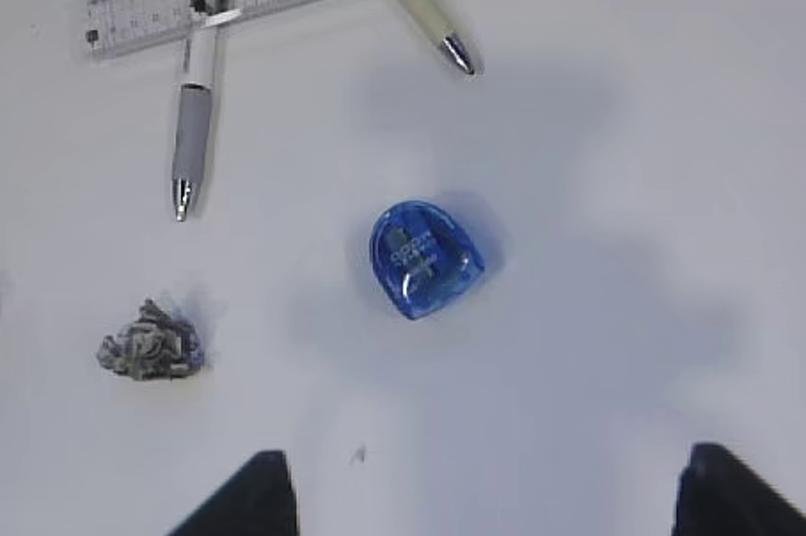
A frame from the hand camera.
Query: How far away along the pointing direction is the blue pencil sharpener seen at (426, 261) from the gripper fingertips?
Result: About 19.2 cm
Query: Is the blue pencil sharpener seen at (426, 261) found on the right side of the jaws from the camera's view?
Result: No
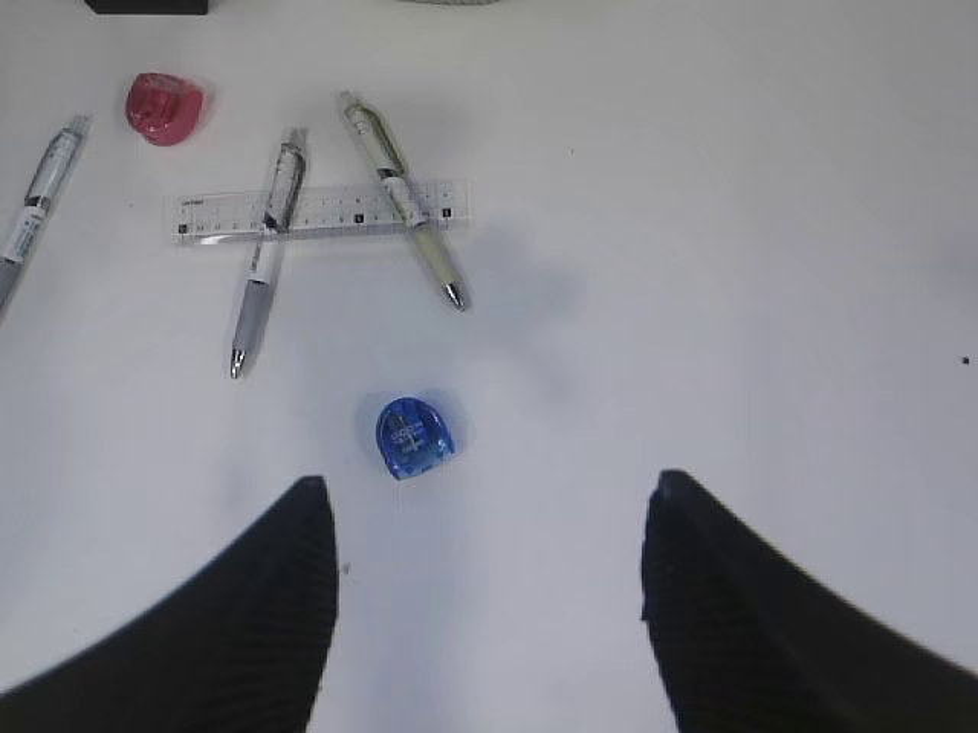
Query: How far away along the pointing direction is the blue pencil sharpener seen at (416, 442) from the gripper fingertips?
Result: About 23.7 cm
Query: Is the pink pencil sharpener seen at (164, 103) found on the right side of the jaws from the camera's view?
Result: No
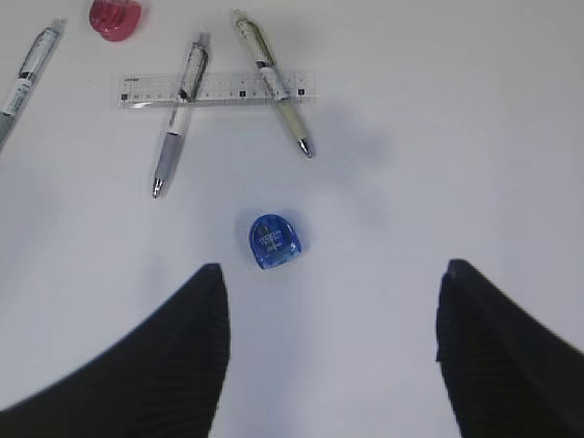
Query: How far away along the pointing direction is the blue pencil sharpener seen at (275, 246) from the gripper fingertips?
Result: About 23.9 cm
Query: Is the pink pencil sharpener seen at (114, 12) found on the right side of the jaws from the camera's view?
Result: No
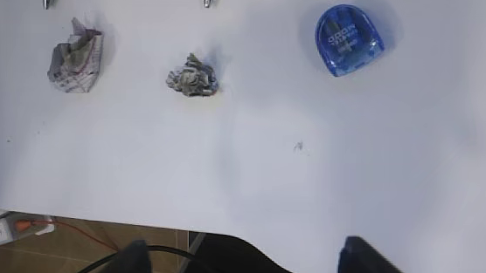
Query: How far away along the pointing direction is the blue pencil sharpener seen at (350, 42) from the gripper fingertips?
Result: About 17.1 cm
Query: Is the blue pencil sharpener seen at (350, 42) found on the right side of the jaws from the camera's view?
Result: Yes
